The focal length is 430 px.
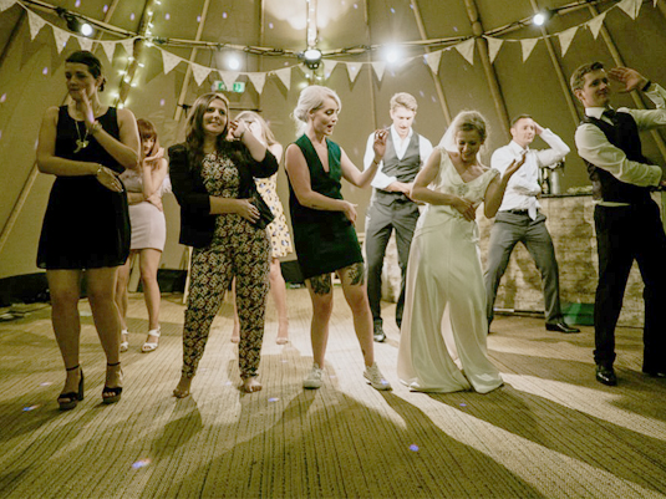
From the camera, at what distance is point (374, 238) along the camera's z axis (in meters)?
2.94

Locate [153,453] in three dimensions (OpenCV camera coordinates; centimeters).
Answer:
(-57, 65, 140)

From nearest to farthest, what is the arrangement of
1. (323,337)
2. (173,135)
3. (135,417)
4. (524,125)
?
(135,417), (323,337), (524,125), (173,135)

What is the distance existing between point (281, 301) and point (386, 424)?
60.3 inches

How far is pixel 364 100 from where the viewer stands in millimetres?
5633

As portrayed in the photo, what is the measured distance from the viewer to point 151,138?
109 inches

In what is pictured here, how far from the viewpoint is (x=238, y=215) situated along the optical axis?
1.86m

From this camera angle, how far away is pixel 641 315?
3.07 metres

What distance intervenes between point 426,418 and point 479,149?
1.30 metres

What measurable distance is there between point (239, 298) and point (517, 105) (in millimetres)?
4551

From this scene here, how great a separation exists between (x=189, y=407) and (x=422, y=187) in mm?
1420

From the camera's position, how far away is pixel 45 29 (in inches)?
155

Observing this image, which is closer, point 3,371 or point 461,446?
point 461,446

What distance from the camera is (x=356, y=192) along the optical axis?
5.78 m

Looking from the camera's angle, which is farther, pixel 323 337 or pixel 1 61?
pixel 1 61

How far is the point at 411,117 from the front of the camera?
2897 mm

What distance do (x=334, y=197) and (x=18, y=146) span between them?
3.61 metres

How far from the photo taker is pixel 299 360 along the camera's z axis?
2.54 meters

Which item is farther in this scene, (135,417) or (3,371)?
(3,371)

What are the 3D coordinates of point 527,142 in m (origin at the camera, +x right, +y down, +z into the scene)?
(1.36, -0.75, 3.03)

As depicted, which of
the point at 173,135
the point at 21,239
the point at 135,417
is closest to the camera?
the point at 135,417

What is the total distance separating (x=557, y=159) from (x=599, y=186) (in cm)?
128

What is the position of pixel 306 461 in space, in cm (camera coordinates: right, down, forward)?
(-8, 65, 133)
